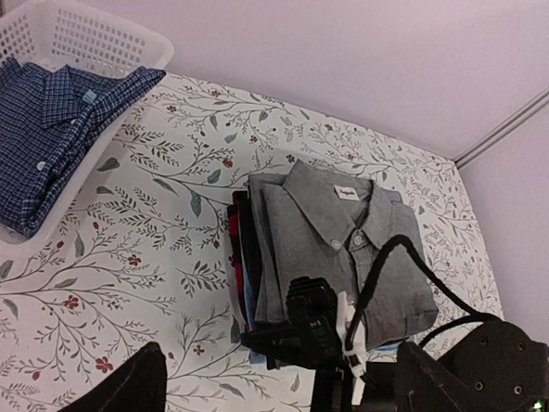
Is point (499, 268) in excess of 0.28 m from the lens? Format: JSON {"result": true}
